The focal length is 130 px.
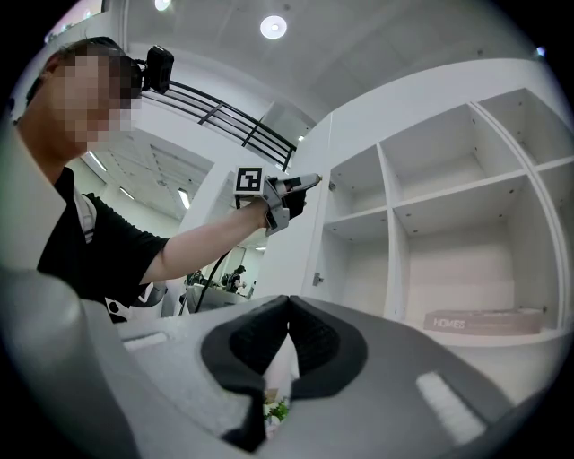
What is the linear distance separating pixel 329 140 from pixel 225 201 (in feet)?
7.04

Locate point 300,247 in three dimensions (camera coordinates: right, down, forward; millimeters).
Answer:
(98, 160, 1076)

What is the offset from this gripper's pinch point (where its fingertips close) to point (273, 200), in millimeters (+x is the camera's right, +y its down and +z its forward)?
(-21, -109, 164)

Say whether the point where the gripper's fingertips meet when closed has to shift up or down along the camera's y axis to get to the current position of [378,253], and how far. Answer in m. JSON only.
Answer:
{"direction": "down", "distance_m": 0.056}

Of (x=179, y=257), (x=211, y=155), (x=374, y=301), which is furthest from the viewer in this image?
(x=211, y=155)

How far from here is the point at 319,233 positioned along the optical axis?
0.54 meters

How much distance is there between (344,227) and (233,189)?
428 mm

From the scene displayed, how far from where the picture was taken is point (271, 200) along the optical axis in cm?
26.8

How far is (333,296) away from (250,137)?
2.54m

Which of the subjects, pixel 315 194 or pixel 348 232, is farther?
pixel 315 194

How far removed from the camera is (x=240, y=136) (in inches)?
76.67

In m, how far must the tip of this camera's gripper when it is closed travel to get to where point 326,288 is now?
0.48

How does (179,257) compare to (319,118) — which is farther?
(319,118)

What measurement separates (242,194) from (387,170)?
1.547 ft

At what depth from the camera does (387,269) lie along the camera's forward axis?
1.514 ft

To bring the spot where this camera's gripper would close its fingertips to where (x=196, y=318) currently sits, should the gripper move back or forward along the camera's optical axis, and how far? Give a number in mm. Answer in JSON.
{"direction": "back", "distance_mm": 48}

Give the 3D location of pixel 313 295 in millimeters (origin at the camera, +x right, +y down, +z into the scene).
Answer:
(95, 251, 468)

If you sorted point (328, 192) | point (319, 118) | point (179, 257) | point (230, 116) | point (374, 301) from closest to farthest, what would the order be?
point (179, 257)
point (374, 301)
point (328, 192)
point (230, 116)
point (319, 118)

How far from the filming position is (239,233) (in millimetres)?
288

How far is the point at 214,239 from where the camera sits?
10.65 inches

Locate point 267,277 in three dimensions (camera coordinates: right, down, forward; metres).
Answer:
(-0.207, 0.508, 1.335)

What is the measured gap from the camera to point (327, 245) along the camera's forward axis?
1.832ft

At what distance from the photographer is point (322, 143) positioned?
1.44 m

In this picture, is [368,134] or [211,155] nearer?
[368,134]

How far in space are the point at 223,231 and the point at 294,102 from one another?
395.8cm

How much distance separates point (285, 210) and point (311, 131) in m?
2.42

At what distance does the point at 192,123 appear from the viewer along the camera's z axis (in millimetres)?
1316
